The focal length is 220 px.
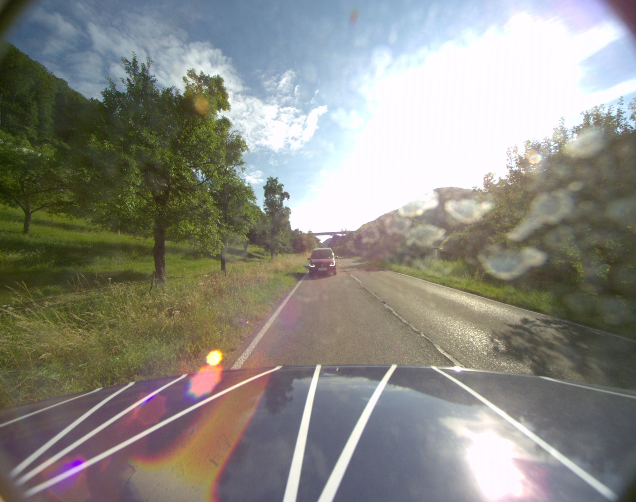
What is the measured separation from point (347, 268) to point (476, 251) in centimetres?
1075

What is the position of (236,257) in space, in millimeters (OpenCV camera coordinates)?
(-8512, 369, 23035)

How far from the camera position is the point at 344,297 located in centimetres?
786

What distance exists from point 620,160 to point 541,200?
4.98 ft

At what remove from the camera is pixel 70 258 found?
10.2 metres

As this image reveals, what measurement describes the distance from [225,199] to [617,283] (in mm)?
16179

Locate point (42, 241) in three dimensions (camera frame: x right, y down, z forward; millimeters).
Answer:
(-14667, -635, 11830)

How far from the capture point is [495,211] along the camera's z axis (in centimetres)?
832

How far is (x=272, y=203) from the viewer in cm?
2635

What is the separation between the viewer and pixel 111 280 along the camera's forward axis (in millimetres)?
9246

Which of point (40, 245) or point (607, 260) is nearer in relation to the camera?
point (607, 260)

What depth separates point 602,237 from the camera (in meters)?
5.62

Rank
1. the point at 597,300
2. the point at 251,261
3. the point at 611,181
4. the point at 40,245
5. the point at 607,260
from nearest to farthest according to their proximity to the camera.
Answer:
the point at 611,181 < the point at 607,260 < the point at 597,300 < the point at 40,245 < the point at 251,261

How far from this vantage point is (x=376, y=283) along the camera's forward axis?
10.6 m

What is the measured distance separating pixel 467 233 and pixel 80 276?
88.3ft

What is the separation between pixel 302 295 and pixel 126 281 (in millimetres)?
7635

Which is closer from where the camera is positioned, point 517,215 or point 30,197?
point 517,215

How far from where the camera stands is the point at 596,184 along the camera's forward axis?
597cm

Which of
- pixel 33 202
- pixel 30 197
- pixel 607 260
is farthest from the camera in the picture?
pixel 33 202

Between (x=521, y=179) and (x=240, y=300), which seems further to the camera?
(x=521, y=179)

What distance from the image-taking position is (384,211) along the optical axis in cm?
3030

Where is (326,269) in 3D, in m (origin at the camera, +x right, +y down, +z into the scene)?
(0.47, 0.95, 13.83)

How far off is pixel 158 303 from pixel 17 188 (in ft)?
48.7
